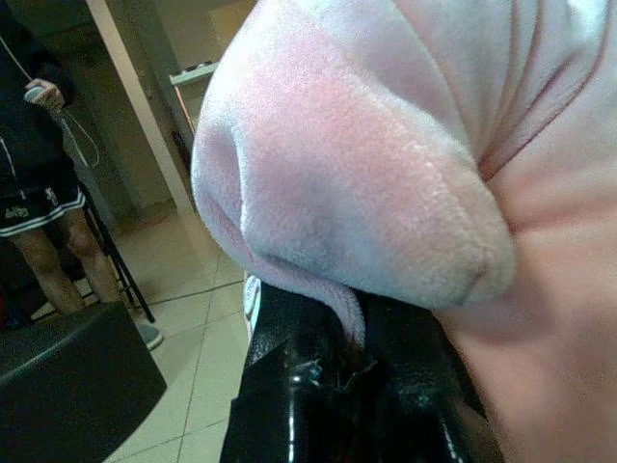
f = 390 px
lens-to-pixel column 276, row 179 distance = 60mm
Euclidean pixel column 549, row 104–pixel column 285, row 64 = 61mm
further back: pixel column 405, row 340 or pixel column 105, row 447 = pixel column 105, row 447
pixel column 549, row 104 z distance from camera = 85mm
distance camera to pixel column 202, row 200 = 78mm
